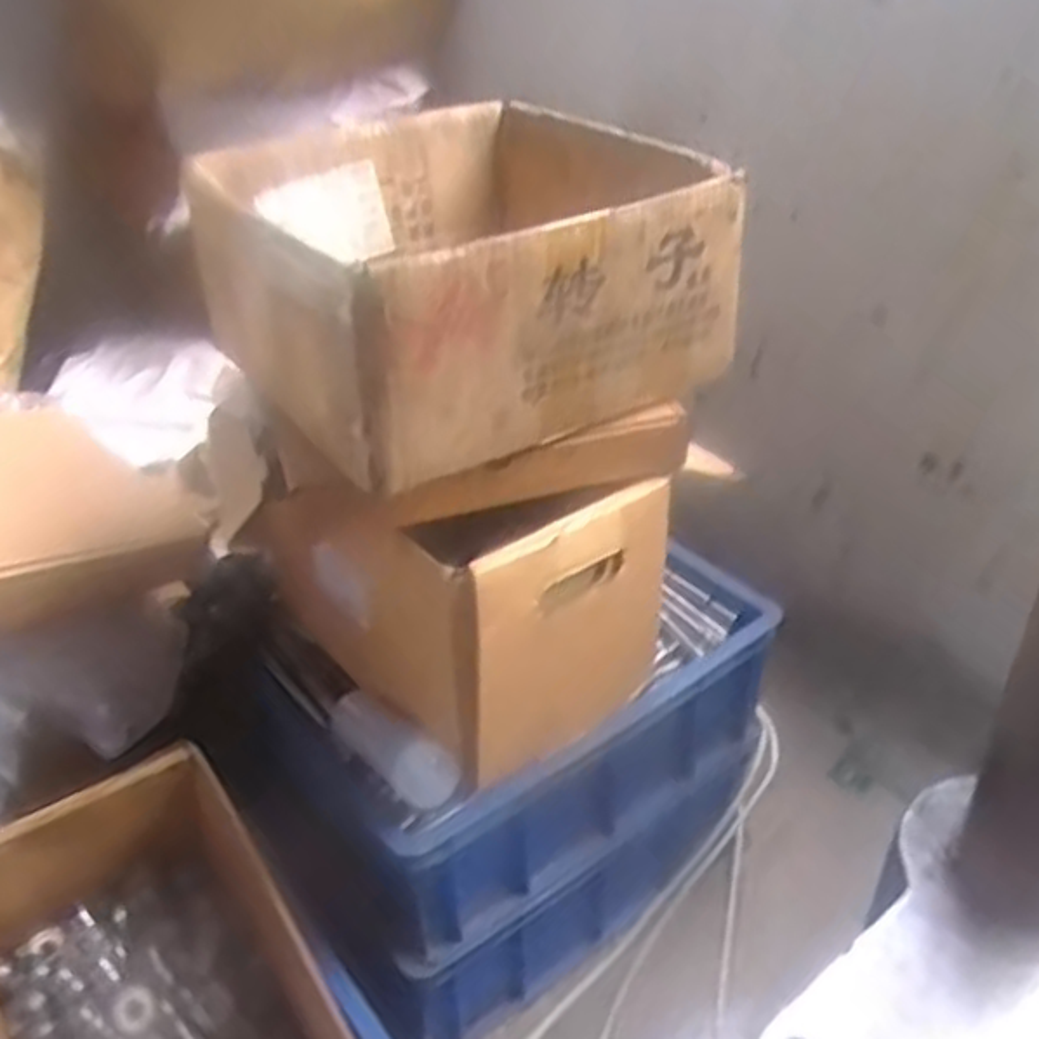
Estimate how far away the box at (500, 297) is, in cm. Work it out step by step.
Endpoints: (200, 280), (741, 280)
Real size ≈ 37.1 cm
Size in pixels = 741 - 200 = 541 px
Focal length ≈ 1040 px
Depth = focal length × real size / size in pixels = 1040 × 37.1 / 541 = 71.3 cm
